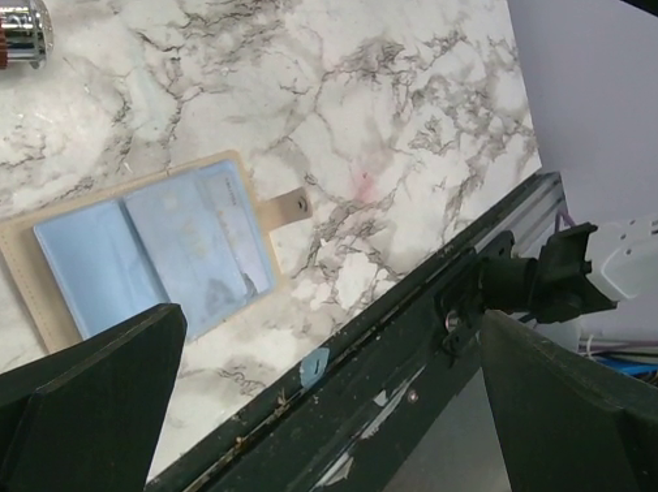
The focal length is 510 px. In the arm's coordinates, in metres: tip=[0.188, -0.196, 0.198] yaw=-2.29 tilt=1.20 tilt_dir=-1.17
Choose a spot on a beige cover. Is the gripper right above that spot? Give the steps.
Beige cover: pixel (14, 238)
Where the gripper would land: (91, 324)
Offset right in the picture ≈ -0.036 m
Offset up in the picture ≈ 0.041 m
Picture right, in the arm's axes = (cos(yaw), sin(yaw)) = (cos(-2.29), sin(-2.29)) = (-0.659, -0.752)
Picture up, in the arm's axes = (-sin(yaw), cos(yaw)) = (0.752, -0.659)
Move = offset right × picture right + offset up × picture up = -0.036 × (-0.659, -0.752) + 0.041 × (0.752, -0.659) = (0.055, 0.000) m
Goal = tip + move = (0.188, -0.196) + (0.055, 0.000) = (0.243, -0.196) m
Length of the move = √(0.055² + 0.000²) = 0.055 m
Lined up (within 0.02 m)? 0.055 ≥ 0.02, so no
